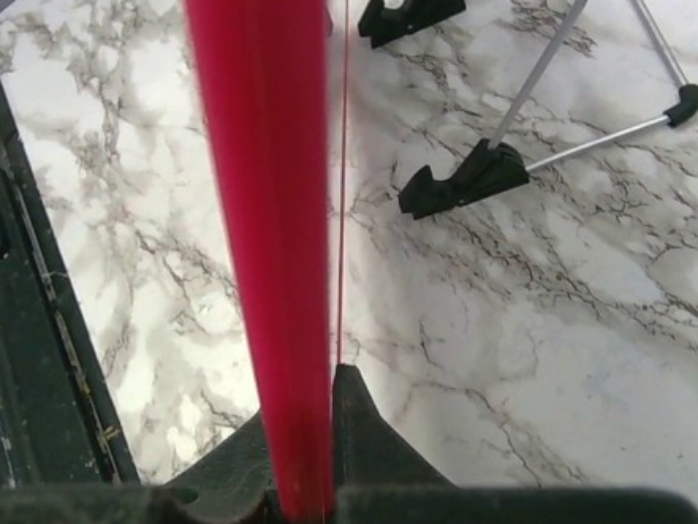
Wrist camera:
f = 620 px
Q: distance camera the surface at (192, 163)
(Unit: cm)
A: 47.8 cm
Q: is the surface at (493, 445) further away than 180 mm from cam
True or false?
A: True
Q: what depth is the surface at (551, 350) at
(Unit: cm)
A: 31.1 cm
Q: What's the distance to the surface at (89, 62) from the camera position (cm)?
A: 59.6 cm
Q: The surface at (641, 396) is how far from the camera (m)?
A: 0.286 m
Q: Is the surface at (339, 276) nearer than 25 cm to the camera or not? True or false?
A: False
